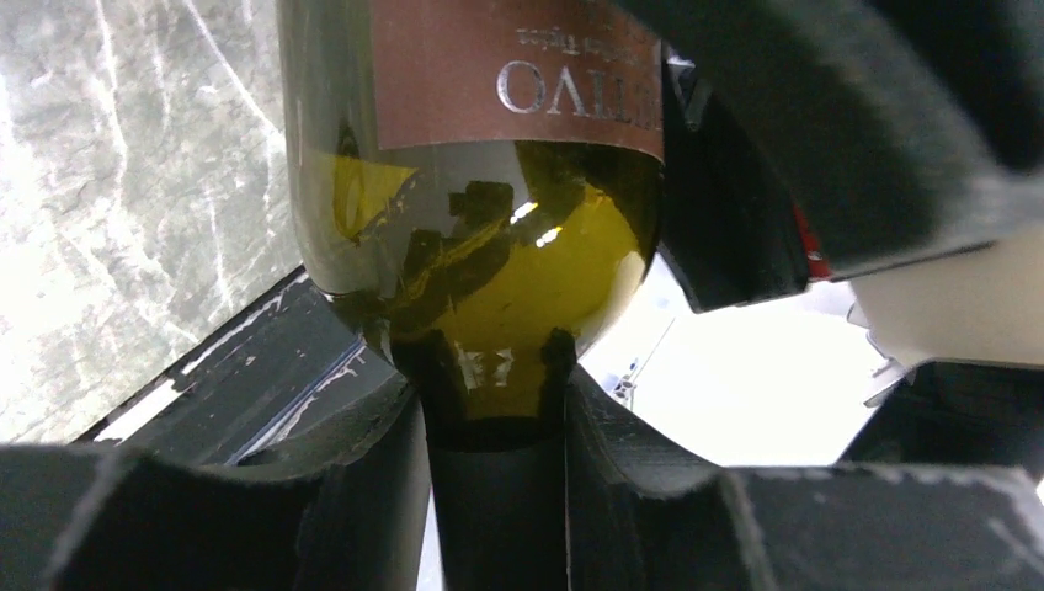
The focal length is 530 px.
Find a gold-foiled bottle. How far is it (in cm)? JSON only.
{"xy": [477, 144], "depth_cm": 7.9}
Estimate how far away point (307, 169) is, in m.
0.09
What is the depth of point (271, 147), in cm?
22.9
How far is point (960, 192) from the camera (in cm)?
3.7
